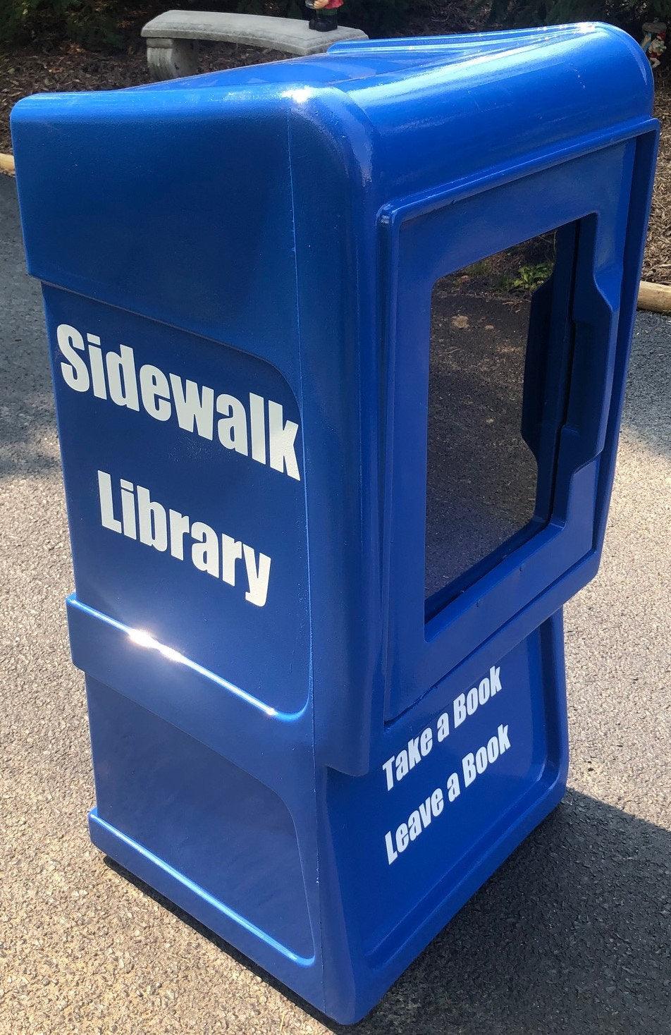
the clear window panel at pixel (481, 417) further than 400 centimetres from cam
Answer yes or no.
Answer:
No.
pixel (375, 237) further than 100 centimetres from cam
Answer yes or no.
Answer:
Yes.
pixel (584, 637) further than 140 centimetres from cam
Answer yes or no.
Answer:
Yes.
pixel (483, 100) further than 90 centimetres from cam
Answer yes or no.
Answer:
Yes.
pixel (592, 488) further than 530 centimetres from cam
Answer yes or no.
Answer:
No.
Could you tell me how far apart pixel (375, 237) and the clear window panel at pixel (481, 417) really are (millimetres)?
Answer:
486
